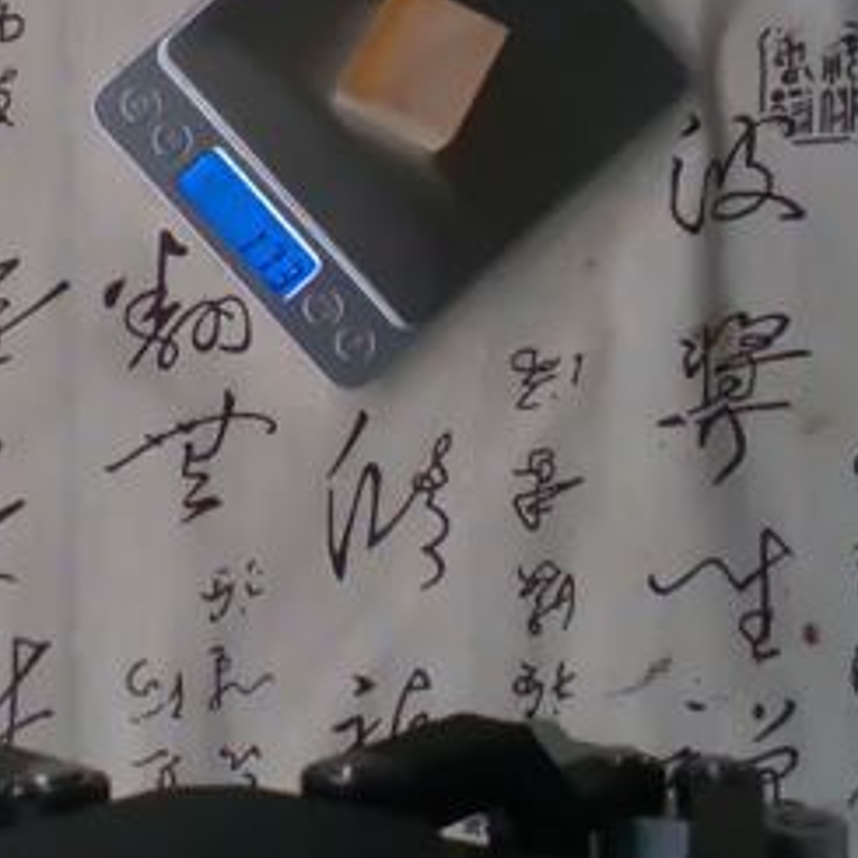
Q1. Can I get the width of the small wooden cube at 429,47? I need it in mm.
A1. 29

